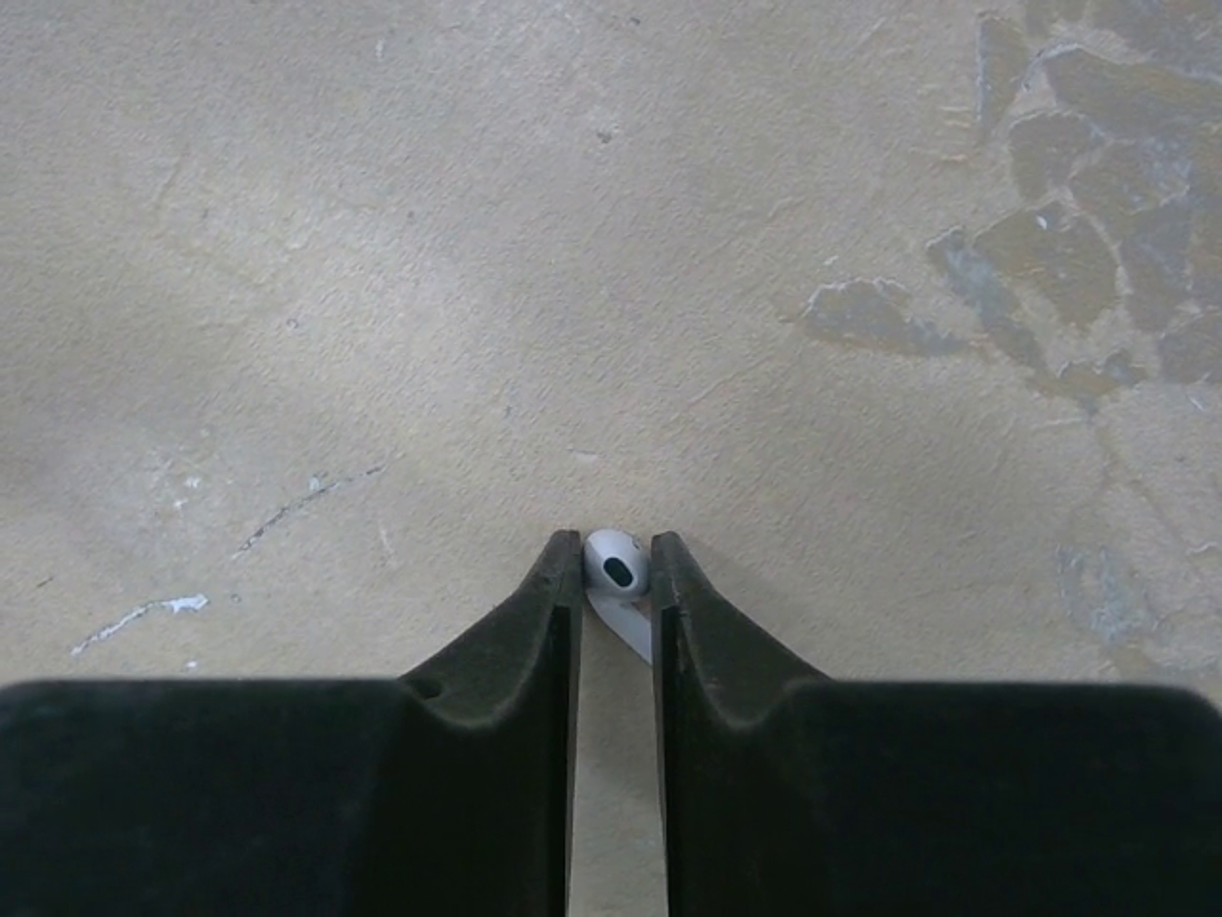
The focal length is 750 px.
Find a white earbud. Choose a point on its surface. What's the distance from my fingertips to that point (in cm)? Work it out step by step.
Where the fingertips would meet: pixel (617, 548), depth ≈ 15.0 cm
White earbud: pixel (617, 562), depth ≈ 14.8 cm
Ahead = object depth − fingertip depth = 14.8 − 15.0 = -0.2 cm
Right of the fingertips ≈ 0.0 cm
Down from the fingertips ≈ 0.3 cm
Distance = √(ahead² + right² + down²) = √((-0.2)² + 0.0² + 0.3²) = 0.4 cm
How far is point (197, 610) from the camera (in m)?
0.15
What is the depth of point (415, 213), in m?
0.15
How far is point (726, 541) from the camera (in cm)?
15.5
